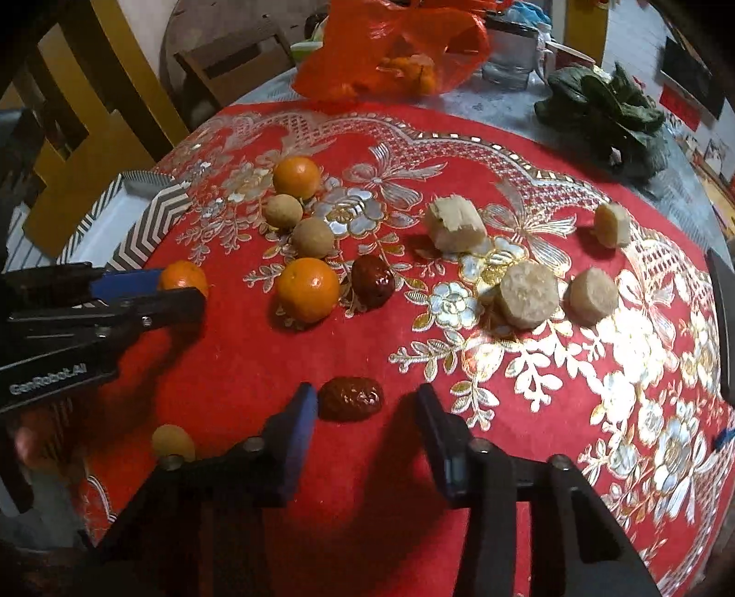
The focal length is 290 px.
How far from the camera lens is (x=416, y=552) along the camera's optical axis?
88 mm

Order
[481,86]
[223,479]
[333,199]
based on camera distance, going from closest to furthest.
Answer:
[223,479] < [333,199] < [481,86]

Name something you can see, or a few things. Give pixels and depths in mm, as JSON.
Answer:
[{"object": "dark red date", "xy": [351, 398], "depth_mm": 114}]

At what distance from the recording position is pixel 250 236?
0.617 feet

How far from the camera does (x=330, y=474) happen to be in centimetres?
11.1

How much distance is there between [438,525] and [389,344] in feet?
0.30

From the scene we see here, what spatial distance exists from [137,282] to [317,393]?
0.13 meters

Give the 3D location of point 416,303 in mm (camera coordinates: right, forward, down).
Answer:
(25, 145, 3)

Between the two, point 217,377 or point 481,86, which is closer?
point 217,377

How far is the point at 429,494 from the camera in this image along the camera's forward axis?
0.332 feet

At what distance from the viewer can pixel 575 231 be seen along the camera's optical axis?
6.06 inches

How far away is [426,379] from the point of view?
0.13 meters

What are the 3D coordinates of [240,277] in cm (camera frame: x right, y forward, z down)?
(-8.2, 17.2, -1.4)

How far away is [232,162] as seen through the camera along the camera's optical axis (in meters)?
0.25

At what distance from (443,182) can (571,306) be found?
11.9 cm

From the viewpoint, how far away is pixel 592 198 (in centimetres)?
16.6

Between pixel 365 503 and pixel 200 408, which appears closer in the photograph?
pixel 365 503

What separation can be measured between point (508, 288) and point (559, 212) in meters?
0.10
